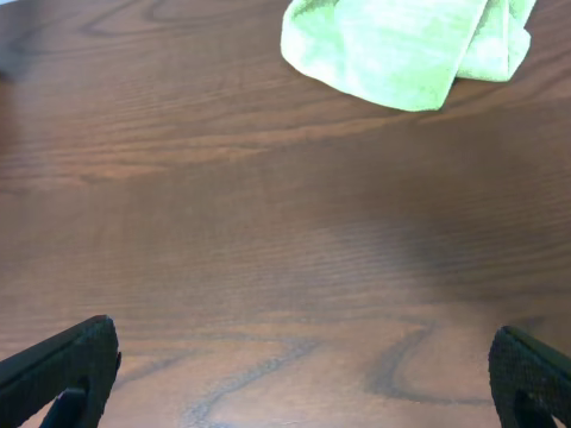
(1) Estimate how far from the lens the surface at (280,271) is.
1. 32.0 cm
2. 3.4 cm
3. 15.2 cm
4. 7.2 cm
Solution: 1
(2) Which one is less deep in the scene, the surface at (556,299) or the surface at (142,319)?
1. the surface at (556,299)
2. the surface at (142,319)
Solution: 1
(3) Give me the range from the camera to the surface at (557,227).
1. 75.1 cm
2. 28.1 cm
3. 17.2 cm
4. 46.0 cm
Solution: 2
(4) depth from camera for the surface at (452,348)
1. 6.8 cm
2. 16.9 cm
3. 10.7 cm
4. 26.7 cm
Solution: 4
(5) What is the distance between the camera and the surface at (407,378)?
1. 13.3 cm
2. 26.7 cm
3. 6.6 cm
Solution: 2
